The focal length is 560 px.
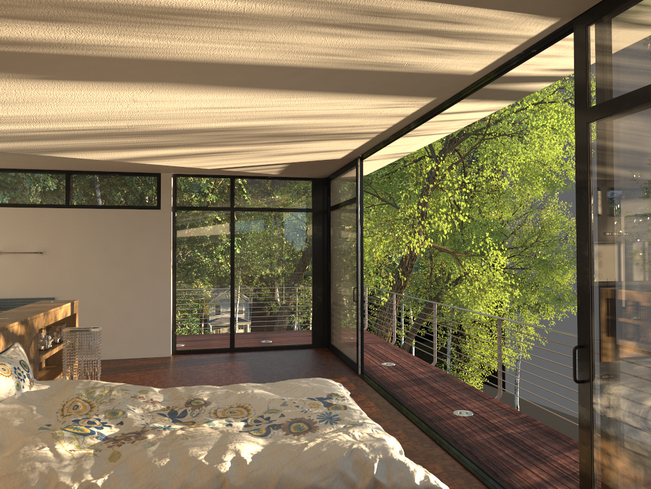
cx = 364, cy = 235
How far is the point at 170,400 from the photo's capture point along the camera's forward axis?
10.3 feet

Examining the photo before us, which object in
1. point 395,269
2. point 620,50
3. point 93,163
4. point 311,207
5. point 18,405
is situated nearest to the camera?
point 620,50

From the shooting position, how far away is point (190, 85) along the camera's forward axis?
268 cm

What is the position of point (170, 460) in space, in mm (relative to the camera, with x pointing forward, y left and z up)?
(2200, 761, -878)

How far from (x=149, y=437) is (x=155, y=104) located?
5.38 feet

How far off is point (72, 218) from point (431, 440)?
559 centimetres

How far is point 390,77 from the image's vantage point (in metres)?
3.13

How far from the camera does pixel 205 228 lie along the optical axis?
7837 millimetres

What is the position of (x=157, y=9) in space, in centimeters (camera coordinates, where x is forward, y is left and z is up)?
(182, 67, 73)

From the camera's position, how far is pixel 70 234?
730cm

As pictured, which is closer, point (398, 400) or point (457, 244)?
point (398, 400)

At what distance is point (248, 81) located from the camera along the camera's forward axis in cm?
277

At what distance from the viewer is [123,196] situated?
297 inches

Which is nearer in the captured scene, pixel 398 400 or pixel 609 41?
pixel 609 41

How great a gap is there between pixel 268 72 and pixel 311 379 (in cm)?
192

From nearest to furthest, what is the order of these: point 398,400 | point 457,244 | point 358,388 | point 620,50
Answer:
1. point 620,50
2. point 398,400
3. point 358,388
4. point 457,244

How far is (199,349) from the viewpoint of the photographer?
7.79 meters

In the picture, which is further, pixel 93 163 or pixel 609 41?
pixel 93 163

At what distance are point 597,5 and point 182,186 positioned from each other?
21.1ft

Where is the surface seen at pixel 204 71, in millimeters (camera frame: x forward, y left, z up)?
(2515, 717, 735)

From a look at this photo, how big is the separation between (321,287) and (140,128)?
5.07 metres

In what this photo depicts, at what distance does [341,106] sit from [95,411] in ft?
7.41

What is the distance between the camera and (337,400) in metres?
3.08
